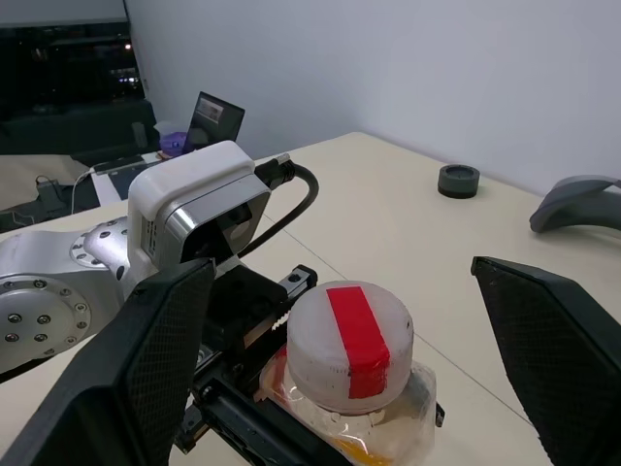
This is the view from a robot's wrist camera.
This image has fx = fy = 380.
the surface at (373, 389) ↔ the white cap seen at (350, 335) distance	0.017 m
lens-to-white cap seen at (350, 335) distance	0.116 m
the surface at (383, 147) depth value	0.792 m
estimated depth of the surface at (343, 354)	0.111 m
